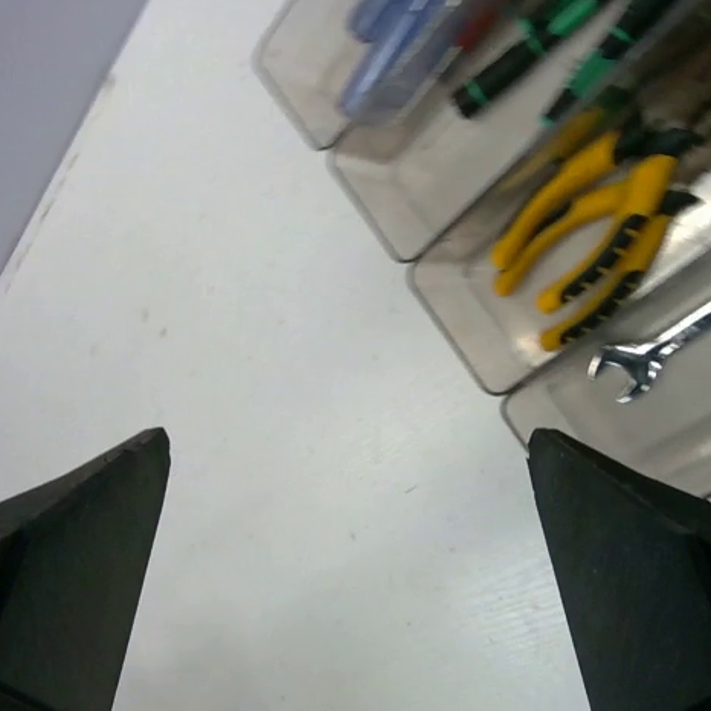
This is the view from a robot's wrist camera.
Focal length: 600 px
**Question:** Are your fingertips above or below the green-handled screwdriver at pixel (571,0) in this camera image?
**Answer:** In the camera image, the fingertips are below the green-handled screwdriver at pixel (571,0).

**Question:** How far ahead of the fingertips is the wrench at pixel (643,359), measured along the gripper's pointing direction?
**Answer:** Still 10.8 cm.

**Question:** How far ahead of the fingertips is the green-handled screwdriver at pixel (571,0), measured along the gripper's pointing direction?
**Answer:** Still 22.8 cm.

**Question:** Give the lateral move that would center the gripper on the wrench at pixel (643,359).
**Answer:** 14.5 cm to the right, roughly.

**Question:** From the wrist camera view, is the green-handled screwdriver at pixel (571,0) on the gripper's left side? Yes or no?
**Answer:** No

